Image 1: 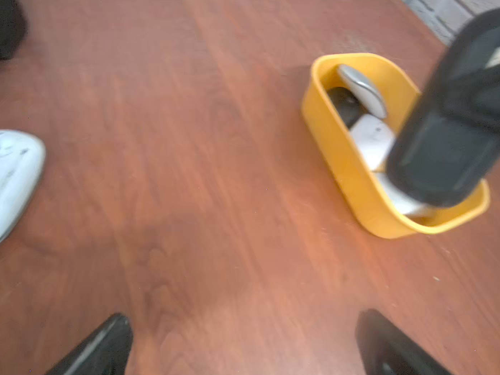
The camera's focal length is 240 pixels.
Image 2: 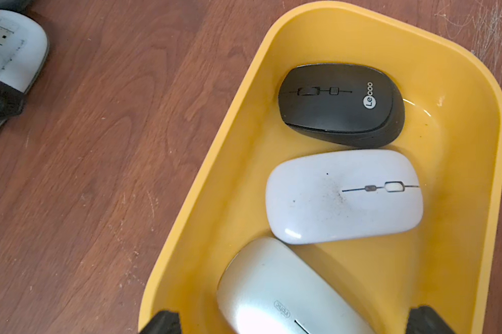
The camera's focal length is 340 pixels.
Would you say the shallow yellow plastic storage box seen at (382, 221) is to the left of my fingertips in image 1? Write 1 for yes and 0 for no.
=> 0
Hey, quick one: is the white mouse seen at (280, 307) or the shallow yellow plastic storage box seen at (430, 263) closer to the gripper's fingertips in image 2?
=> the white mouse
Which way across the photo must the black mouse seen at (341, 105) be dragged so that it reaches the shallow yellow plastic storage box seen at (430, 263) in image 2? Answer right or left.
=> right
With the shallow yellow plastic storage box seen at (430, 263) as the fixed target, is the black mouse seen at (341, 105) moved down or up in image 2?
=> down
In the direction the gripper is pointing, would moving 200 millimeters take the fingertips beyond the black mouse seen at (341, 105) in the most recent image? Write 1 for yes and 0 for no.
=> 1
